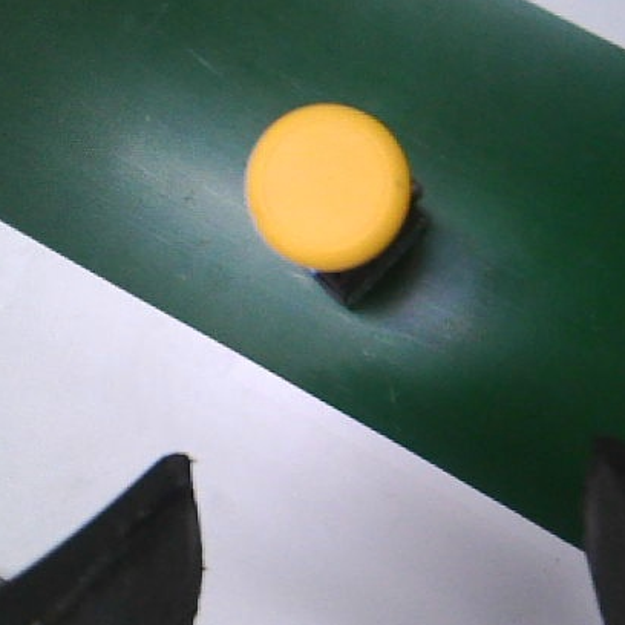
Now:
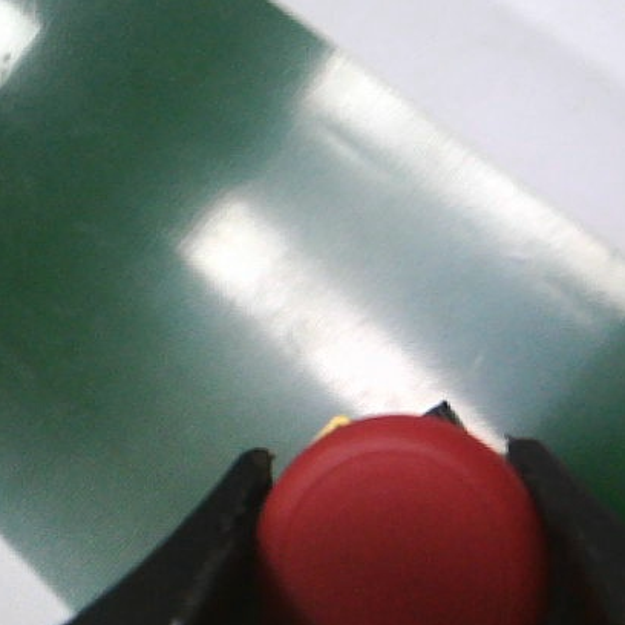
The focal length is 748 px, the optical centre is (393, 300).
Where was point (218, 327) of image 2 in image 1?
hidden
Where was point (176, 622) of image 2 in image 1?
on the gripper
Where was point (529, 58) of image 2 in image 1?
out of view
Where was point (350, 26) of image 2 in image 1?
out of view
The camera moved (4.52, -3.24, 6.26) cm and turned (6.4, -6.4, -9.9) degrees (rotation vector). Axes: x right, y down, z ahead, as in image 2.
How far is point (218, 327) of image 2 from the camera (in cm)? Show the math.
In image 1: hidden, so can't triangulate
Estimated depth ≈ 18.8 cm
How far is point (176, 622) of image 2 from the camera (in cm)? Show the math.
In image 1: it moves with the camera, so can't triangulate
Estimated depth ≈ 7.2 cm
